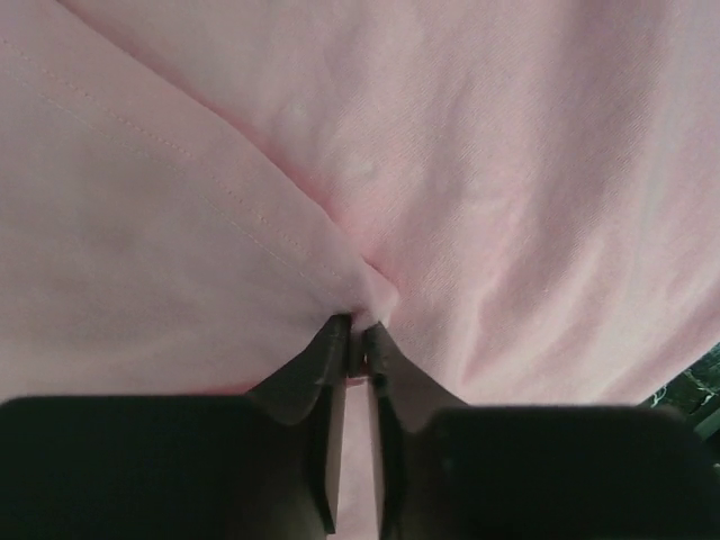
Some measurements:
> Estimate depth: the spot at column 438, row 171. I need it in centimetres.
13.5 centimetres
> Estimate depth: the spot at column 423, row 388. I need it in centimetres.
8.6 centimetres
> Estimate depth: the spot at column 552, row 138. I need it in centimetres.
13.2 centimetres
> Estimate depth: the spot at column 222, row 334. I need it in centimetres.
14.6 centimetres
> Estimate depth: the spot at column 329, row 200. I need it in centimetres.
13.8 centimetres
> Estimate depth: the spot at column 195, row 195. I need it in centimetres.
12.8 centimetres
